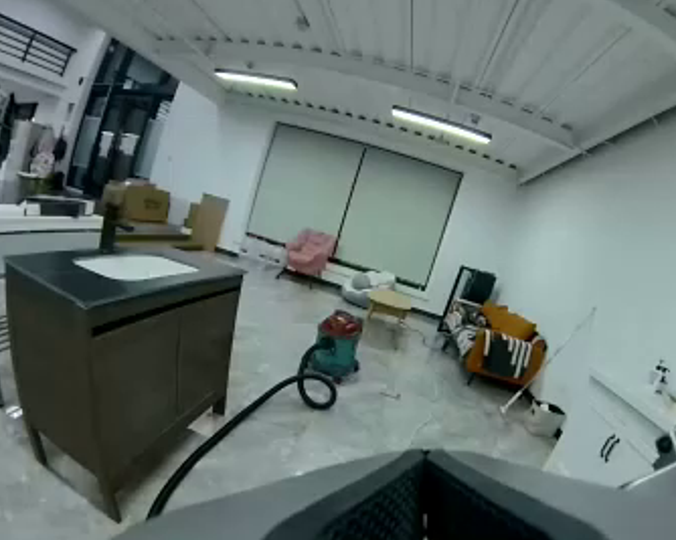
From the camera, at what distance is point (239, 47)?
3.570 meters

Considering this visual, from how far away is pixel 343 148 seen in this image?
541.7 cm

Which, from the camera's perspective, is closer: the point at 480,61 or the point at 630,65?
the point at 630,65

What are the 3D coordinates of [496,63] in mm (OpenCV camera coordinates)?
(1303, -1912, 2261)

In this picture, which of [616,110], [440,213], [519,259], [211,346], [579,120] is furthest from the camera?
[440,213]

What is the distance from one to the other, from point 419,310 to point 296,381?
3.716m

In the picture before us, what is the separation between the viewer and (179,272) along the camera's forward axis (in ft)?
3.760

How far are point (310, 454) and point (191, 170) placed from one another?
20.291 feet

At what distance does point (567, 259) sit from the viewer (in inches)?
93.40

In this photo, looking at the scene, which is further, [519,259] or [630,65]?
[519,259]

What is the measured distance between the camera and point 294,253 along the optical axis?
549.2cm

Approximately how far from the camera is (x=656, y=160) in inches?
53.13

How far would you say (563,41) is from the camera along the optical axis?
161.5 centimetres

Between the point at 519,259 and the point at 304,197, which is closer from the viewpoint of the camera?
the point at 519,259

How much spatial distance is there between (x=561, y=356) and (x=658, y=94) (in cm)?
222.2

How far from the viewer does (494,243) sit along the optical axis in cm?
470.6

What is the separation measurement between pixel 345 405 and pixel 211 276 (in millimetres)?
1175

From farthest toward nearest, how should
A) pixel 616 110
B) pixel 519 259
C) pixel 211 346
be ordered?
pixel 519 259 → pixel 616 110 → pixel 211 346

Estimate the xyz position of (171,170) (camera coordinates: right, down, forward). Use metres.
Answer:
(-3.483, -2.054, 6.198)

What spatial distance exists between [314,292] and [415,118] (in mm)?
3061

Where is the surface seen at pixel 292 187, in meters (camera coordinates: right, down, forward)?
(-0.843, -1.498, 5.643)

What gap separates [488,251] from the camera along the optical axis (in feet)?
15.539

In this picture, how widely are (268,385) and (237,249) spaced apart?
4.300m
